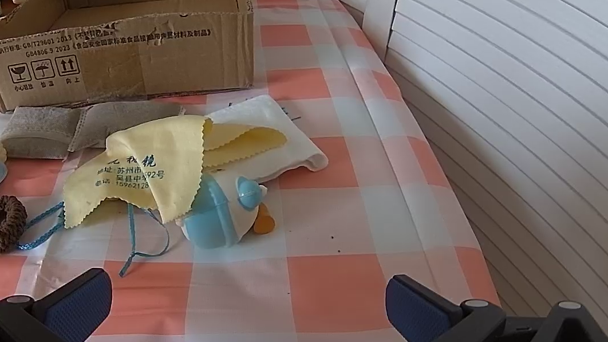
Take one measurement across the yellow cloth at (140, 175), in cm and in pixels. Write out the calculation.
Physical span ≈ 15.9 cm
Endpoints: (63, 192), (282, 145)
Apparent span = √((282 - 63)² + (192 - 145)²) = 224 px
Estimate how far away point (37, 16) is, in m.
0.440
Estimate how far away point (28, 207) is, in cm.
27.9
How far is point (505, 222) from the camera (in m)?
0.405
